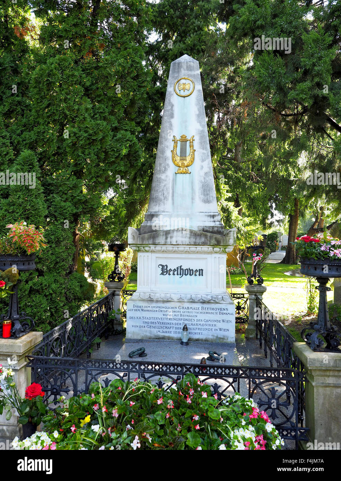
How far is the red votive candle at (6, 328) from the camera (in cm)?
375.6
